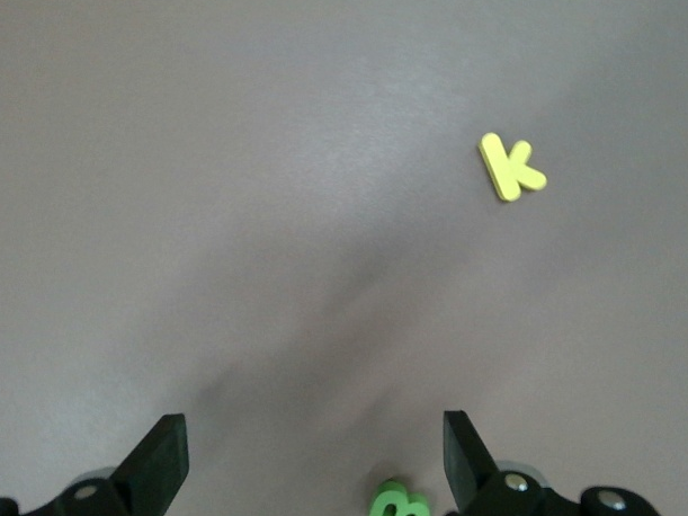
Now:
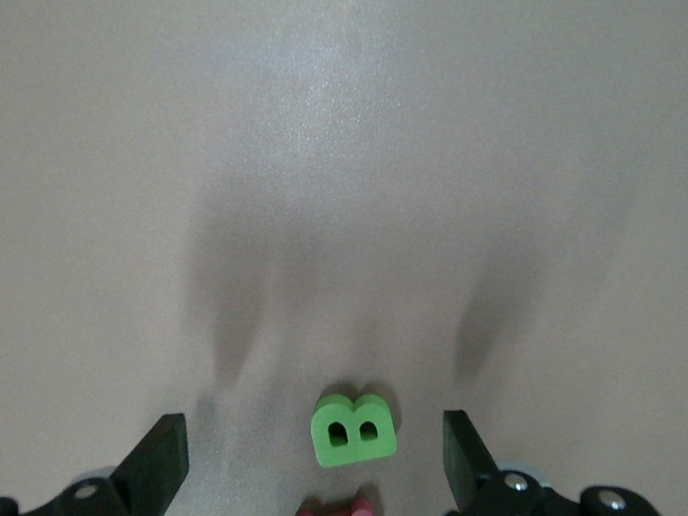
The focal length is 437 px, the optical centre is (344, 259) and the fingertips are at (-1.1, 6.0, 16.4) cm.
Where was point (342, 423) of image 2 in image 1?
[397, 506]
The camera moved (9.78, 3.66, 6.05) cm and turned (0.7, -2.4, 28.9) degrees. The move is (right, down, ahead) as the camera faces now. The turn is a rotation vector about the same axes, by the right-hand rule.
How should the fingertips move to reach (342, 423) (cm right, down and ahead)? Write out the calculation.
In image 1: (397, 506)
Lens distortion: small
Without the rotation = (397, 506) rotated by (-0.7, 2.4, -28.9) degrees = (532, 454)
Shift in x = 532 - 342 = 190 px
Pixels from centre = 532 - 344 = 188 px
Depth = (focal length * move right - pixels from centre * move ahead) / shift = (437 * 9.78 - 188 * 6.05) / 190 = (4273.86 - 1137.4) / 190 = 3136.46 / 190 = 16.5 cm
Right of the camera = (x - centre x) * depth / focal length = (342 - 344) * 16.5 / 437 = -0.1 cm
Down from the camera = (y - centre y) * depth / focal length = (423 - 259) * 16.5 / 437 = 6.2 cm
Offset = (right, down, depth) - fingertips = (-0.1, 6.2, 16.5) - (-1.1, 6.0, 16.4) = (1.0, 0.2, 0.1) cm
Would the fingertips close on that exact spot? yes
